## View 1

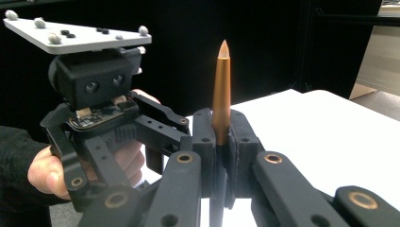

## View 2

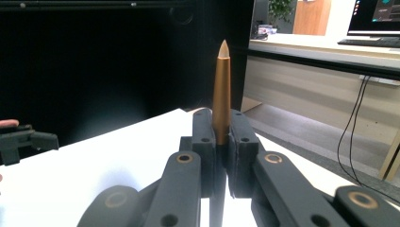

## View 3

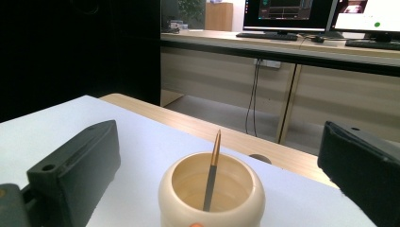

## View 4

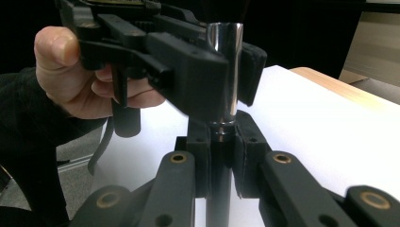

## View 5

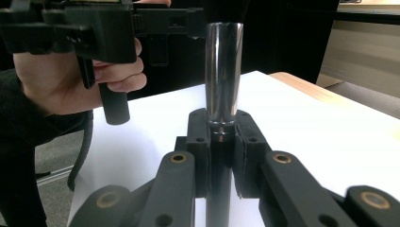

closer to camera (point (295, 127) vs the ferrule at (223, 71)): ferrule at (223, 71)
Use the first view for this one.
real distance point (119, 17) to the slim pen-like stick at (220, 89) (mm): 1137
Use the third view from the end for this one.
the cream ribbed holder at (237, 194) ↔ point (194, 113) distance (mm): 1750
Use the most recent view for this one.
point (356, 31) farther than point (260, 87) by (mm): 775
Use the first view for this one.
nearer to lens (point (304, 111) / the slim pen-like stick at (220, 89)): slim pen-like stick at (220, 89)
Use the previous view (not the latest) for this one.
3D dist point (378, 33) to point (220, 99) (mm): 1722
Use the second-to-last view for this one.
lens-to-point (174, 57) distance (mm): 77
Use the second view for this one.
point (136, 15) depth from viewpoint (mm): 1274
